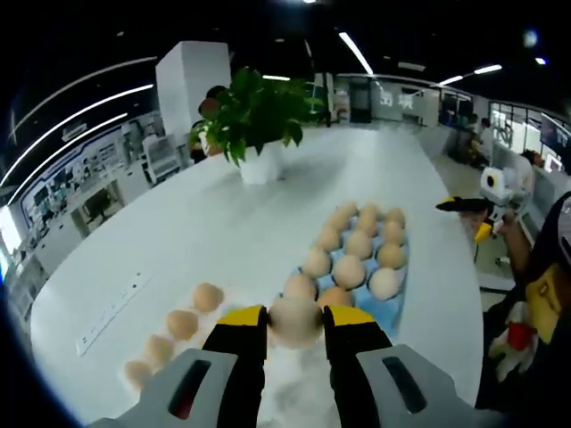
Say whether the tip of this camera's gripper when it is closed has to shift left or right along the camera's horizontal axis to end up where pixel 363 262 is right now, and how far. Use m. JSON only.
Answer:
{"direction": "right", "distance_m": 0.095}

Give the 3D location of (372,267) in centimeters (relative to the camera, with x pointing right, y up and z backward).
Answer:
(10.6, -6.6, -22.7)

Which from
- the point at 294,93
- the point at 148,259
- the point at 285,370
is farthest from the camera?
the point at 294,93

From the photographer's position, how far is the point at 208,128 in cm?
47.8

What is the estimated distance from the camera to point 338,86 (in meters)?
4.678

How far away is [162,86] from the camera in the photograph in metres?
2.218

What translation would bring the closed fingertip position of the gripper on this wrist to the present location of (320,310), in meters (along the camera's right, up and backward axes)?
(0.020, -0.008, 0.018)

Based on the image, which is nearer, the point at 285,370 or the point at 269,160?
the point at 285,370

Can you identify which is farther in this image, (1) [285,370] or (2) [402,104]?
(2) [402,104]

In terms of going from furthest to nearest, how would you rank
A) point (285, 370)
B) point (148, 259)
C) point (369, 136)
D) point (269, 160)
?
point (369, 136), point (269, 160), point (148, 259), point (285, 370)

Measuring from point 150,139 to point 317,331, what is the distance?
3108 mm

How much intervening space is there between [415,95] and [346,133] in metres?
5.022

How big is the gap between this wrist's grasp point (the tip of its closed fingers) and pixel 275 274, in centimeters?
16.8

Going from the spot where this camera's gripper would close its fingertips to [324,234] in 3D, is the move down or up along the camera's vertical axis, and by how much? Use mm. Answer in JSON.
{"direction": "up", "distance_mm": 26}

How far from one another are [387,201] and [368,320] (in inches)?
16.09

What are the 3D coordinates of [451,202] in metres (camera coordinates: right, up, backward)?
(0.336, 0.030, -0.291)

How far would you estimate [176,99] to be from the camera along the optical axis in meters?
2.258

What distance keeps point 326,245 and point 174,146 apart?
2765mm

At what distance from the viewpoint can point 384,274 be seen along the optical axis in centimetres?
19.8

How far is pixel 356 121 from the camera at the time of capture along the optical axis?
5.082m

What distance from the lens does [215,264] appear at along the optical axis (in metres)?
0.313

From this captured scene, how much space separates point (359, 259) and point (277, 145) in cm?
42.8

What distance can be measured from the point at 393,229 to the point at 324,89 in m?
1.604

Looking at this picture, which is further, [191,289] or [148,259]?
[148,259]

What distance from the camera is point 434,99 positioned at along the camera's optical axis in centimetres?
348.3

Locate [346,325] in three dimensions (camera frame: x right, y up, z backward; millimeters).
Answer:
(26, -51, -77)

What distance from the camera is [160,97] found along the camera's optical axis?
7.824 feet
